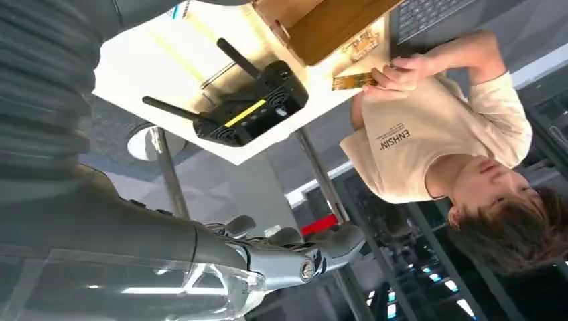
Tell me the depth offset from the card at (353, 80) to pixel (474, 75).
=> Around 115 mm
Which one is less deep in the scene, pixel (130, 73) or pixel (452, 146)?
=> Pixel (130, 73)
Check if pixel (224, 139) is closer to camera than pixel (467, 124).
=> Yes
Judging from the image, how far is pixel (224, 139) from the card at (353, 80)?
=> Around 276 mm
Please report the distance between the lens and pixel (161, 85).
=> Around 440 mm
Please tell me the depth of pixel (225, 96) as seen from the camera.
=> Around 505 mm
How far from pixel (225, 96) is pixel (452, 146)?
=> Around 591 mm
